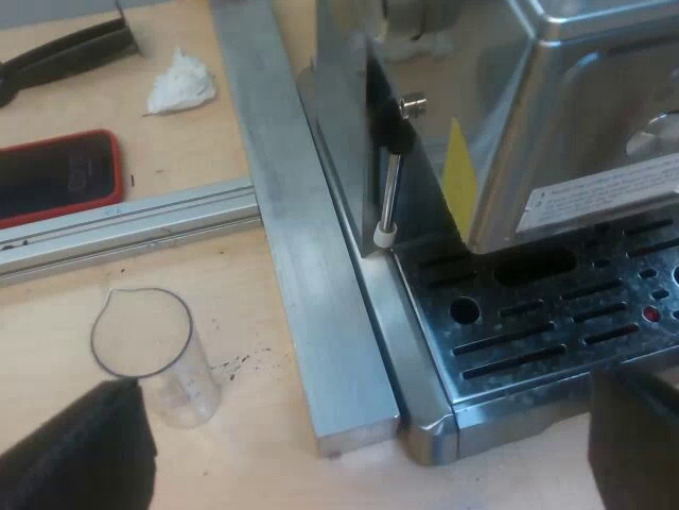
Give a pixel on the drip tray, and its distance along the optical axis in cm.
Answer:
(552,319), 40.1 cm

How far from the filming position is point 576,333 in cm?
39.7

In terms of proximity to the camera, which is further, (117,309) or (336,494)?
(336,494)

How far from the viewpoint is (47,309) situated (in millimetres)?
466

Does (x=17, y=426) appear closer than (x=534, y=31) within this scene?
No

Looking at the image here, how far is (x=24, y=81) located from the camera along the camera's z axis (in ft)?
1.857

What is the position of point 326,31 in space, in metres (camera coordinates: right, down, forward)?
(-0.013, -0.142, 0.384)

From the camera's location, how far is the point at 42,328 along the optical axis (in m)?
0.459

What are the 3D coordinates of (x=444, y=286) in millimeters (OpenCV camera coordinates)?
(61, 10, 411)

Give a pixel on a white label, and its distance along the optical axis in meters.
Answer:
(605, 197), 0.217 meters

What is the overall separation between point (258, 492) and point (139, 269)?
0.188 meters

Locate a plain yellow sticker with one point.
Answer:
[459,175]

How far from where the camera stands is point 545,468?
0.412 m

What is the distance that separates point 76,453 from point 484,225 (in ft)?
0.508

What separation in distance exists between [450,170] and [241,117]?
300 millimetres

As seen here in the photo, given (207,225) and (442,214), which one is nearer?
(442,214)

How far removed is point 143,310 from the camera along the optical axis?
0.357 meters

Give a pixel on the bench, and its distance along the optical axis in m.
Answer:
(64,328), 0.459 m

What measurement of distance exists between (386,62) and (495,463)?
0.264 meters

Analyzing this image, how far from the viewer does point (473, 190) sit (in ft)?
0.694

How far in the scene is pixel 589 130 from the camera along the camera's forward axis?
181 mm
